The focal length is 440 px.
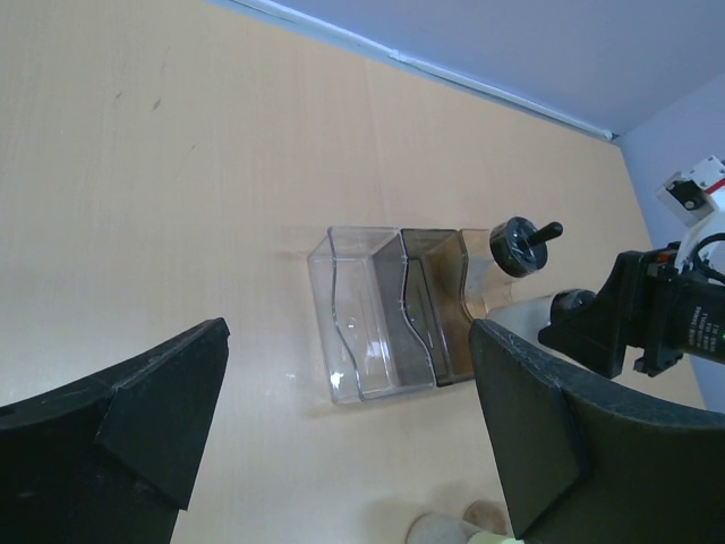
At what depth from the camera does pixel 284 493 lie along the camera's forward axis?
0.376m

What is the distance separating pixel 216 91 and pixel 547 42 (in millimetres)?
499

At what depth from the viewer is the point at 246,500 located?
1.180 feet

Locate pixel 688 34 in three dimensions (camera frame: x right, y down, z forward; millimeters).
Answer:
(495, -374, 674)

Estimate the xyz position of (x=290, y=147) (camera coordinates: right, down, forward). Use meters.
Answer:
(-0.084, -0.145, 0.493)

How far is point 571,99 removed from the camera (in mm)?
791

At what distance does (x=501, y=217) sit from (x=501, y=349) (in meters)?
0.546

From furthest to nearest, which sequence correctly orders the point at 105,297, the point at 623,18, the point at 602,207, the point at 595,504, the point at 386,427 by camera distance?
the point at 602,207 → the point at 623,18 → the point at 386,427 → the point at 105,297 → the point at 595,504

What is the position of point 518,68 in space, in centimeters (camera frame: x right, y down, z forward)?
(24.5, -33.7, 70.7)

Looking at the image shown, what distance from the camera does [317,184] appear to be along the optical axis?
0.496 metres

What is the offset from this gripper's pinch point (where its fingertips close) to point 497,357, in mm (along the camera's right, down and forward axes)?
(42, 6, -28)

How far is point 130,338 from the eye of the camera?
0.357m

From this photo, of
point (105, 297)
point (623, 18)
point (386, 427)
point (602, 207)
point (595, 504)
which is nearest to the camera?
point (595, 504)

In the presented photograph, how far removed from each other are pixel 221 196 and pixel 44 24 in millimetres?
219

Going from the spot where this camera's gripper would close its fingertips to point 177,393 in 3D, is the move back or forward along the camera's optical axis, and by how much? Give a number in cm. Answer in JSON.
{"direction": "back", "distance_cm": 3.8}

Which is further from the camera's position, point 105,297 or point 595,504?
point 105,297

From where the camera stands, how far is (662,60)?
2.372 feet

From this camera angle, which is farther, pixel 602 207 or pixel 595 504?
pixel 602 207

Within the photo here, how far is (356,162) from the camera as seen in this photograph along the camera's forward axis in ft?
1.748

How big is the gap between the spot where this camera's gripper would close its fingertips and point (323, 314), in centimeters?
30.1

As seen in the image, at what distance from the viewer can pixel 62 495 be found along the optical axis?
0.231 feet

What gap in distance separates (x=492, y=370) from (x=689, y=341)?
271 millimetres

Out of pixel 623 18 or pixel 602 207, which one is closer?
pixel 623 18

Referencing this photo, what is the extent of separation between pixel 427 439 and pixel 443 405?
4.2cm

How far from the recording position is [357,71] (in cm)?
58.5

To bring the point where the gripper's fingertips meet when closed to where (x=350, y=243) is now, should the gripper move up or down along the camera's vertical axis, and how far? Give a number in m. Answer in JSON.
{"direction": "up", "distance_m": 0.053}

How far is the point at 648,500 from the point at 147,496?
0.316ft
